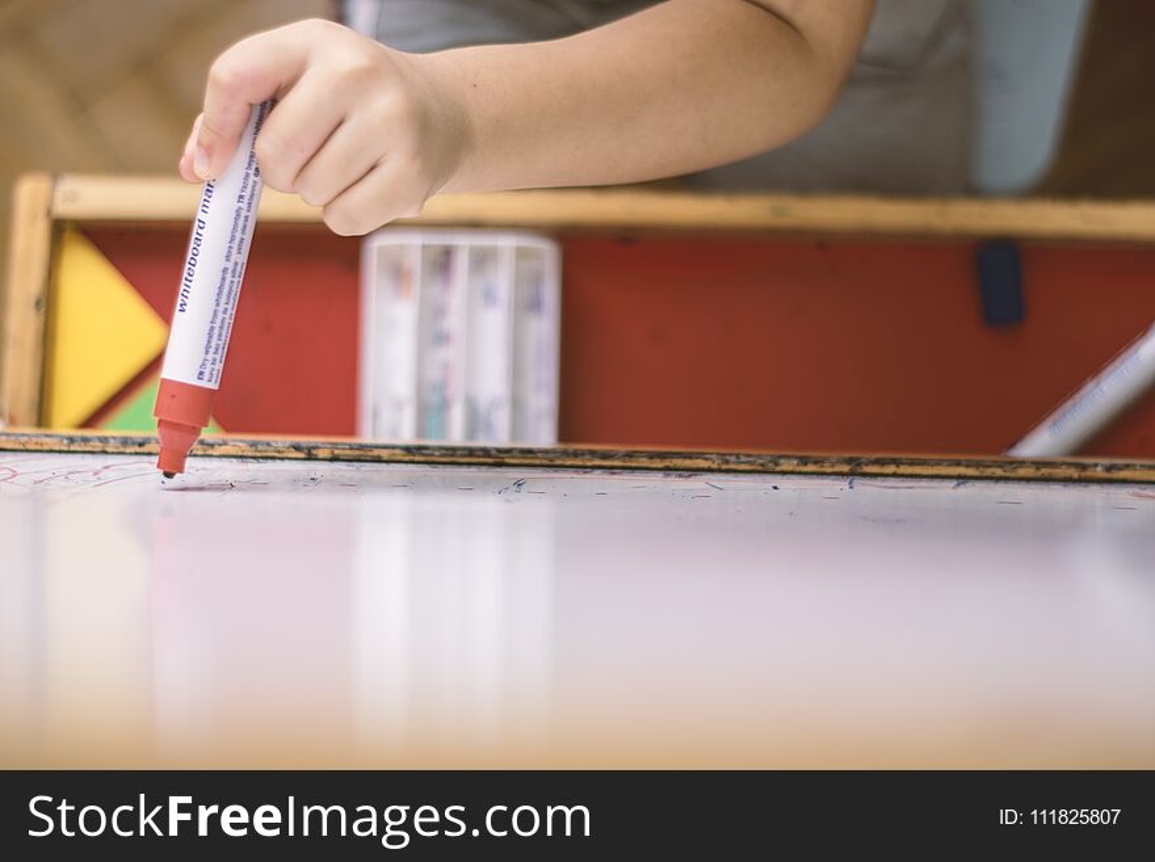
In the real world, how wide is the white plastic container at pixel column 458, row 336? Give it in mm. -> 84 millimeters
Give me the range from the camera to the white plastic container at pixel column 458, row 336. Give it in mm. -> 539 millimeters
